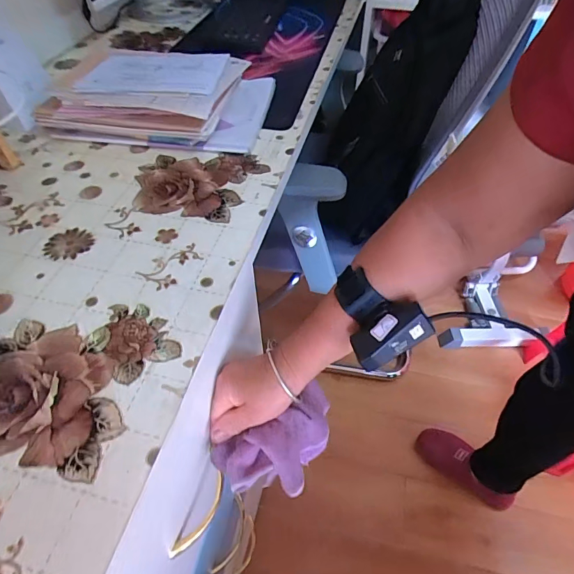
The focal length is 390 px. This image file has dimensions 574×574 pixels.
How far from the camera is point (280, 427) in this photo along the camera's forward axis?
39.9 cm

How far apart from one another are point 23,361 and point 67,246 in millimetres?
142

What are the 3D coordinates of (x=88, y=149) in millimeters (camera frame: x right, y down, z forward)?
(-278, -193, 552)

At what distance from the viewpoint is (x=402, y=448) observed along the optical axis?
40.01 inches

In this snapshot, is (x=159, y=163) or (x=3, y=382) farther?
(x=159, y=163)

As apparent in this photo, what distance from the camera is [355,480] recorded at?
37.87 inches

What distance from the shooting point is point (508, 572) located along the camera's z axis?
0.832 metres

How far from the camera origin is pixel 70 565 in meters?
0.251

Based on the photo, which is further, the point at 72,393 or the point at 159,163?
the point at 159,163

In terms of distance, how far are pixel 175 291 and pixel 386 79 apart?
25.52 inches

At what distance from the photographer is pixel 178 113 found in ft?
1.672

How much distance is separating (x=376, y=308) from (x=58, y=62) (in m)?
0.777

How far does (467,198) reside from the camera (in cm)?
29.8

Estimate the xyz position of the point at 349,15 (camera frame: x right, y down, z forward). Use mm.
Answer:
(148, -645, 934)

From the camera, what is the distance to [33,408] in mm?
317

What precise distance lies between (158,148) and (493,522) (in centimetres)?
103.8

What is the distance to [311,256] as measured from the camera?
79.1cm

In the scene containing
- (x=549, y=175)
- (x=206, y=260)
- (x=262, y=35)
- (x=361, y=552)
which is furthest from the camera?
(x=361, y=552)

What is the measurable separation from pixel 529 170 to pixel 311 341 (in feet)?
0.751

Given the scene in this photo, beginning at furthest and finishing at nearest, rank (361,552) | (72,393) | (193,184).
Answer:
(361,552)
(193,184)
(72,393)

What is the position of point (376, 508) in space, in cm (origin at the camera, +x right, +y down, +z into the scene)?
(21.2, 52.6, 93.1)

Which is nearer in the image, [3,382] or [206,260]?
[3,382]

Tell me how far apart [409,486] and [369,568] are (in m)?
0.199
